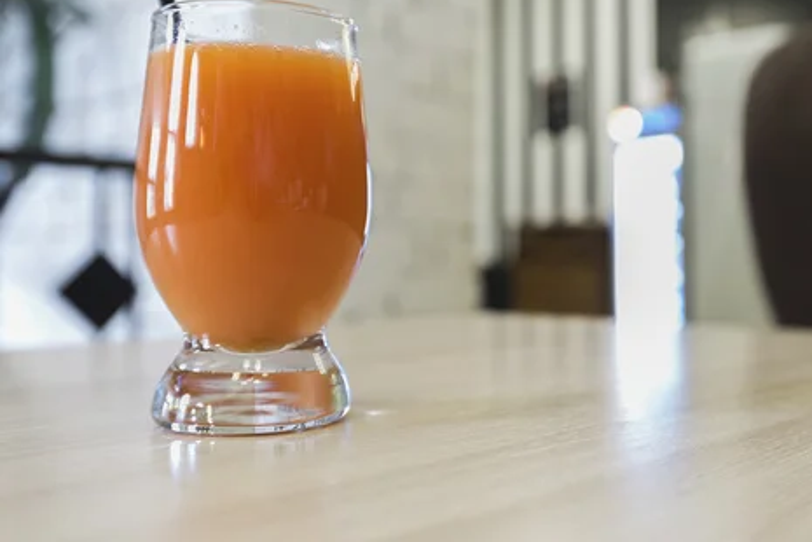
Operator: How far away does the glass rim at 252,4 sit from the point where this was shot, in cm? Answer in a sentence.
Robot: The glass rim at 252,4 is at a depth of 44.3 cm.
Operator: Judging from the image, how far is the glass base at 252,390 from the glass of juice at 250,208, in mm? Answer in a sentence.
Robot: The glass base at 252,390 and the glass of juice at 250,208 sit about 52 mm from each other.
